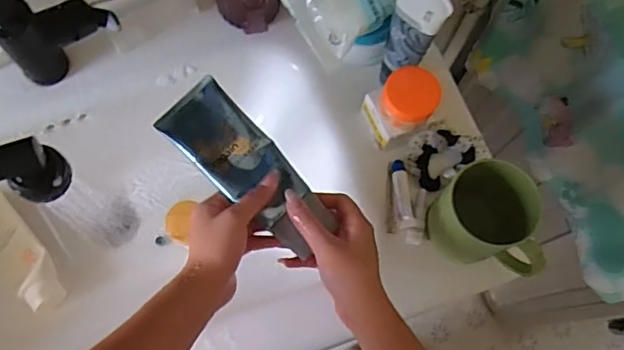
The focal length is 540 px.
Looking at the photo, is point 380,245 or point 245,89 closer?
point 380,245

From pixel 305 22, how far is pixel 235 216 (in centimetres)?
22.8

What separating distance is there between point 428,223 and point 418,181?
0.164 ft

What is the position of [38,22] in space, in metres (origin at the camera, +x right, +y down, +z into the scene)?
(-0.283, -0.158, 0.551)

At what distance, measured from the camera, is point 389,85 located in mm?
556

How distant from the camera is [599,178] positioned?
0.85 metres

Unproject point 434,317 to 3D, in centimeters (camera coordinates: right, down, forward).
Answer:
(31.9, 37.2, 140.6)

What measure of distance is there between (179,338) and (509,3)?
0.75 meters

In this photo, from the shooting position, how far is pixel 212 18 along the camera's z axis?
663mm

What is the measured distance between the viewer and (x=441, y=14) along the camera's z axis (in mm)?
508

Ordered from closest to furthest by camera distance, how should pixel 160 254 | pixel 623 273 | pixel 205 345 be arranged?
pixel 205 345 → pixel 160 254 → pixel 623 273

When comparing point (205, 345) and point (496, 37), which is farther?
point (496, 37)

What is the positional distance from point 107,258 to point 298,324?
11.56 inches

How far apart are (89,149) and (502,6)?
67.9 centimetres

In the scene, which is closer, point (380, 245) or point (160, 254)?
point (380, 245)

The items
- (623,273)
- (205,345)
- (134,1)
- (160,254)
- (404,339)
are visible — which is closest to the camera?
(404,339)

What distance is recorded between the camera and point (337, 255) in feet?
1.54

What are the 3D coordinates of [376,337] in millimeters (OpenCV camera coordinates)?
(53, 135, 443)

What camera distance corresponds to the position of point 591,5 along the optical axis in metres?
0.76

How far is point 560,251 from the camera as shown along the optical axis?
4.321 feet

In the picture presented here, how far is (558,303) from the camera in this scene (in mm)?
1147

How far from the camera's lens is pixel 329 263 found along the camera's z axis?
0.47 meters

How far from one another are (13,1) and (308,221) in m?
0.36
